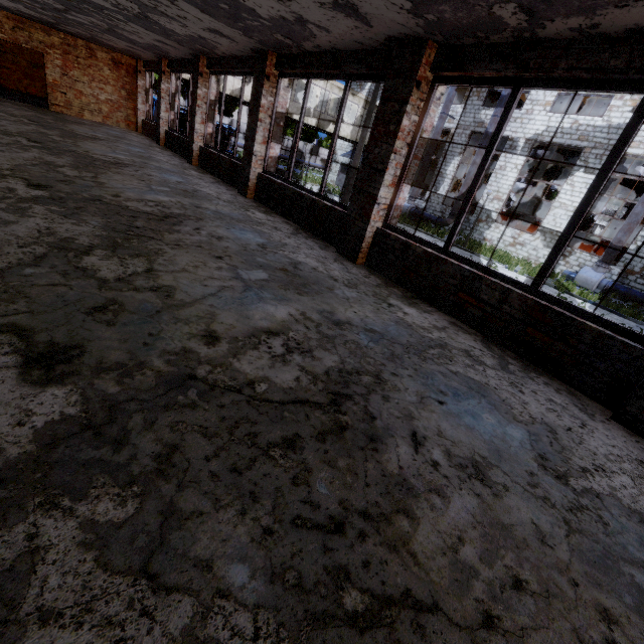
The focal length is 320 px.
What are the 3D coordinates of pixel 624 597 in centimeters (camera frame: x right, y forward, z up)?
(152, 162, -138)

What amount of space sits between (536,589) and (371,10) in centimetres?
570

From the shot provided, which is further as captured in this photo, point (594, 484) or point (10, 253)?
point (10, 253)

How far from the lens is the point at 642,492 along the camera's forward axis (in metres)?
2.35

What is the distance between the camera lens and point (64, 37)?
14484 millimetres

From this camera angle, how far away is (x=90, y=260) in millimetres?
3238

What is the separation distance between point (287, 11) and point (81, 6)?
771 cm

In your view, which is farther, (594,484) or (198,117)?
(198,117)

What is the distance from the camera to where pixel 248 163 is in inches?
328

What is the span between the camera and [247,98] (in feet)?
70.3

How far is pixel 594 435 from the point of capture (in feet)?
9.39

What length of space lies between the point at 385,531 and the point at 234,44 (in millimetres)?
9935

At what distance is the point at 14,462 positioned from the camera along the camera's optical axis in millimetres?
1417

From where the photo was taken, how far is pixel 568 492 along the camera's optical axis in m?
2.15

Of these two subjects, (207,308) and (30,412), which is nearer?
(30,412)

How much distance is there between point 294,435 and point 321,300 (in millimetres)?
2158

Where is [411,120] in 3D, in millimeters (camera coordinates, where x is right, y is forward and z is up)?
(1324, 4789, 3001)

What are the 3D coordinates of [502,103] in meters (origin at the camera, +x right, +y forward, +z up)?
(11.29, 20.12, 13.68)

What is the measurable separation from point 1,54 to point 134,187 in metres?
22.5

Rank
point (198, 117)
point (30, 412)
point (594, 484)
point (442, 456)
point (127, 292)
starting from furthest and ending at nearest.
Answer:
point (198, 117) > point (127, 292) > point (594, 484) > point (442, 456) > point (30, 412)

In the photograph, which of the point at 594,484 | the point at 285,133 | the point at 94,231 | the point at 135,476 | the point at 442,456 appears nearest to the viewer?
the point at 135,476

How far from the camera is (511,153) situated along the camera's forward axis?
21078mm

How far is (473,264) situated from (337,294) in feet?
6.36
